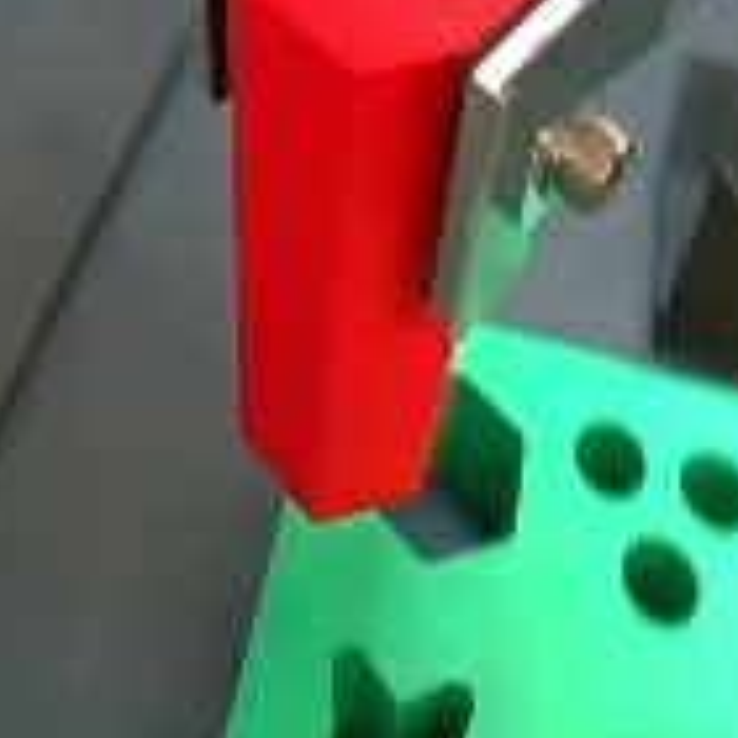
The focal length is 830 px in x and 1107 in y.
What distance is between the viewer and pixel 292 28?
0.114 metres

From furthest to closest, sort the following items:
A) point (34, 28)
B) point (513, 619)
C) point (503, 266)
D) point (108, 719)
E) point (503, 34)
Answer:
point (34, 28)
point (108, 719)
point (513, 619)
point (503, 266)
point (503, 34)

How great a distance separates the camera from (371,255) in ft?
0.434

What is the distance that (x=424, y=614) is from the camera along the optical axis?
0.238m

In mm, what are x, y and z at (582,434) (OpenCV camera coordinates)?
(67, 15, 270)

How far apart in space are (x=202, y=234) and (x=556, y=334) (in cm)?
15.5

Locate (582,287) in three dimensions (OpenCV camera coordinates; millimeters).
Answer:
(90, -26, 360)

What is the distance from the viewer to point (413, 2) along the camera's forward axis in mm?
117

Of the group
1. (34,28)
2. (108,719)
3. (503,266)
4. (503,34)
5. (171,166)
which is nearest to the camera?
(503,34)

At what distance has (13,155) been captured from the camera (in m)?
0.330

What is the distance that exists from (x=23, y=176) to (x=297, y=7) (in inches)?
10.16

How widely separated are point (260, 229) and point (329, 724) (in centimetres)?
12.1

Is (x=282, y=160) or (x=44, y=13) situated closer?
(x=282, y=160)

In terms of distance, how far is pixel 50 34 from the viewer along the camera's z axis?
0.351m

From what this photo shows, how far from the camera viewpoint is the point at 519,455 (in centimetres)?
26.9

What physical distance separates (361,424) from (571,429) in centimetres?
12.5

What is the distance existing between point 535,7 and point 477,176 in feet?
0.061

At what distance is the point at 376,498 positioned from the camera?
0.183m

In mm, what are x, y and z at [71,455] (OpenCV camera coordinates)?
(-115, 25, 310)

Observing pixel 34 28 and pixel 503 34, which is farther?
pixel 34 28

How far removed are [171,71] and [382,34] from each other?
328mm

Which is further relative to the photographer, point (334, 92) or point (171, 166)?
point (171, 166)

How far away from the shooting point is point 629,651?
23.6 cm
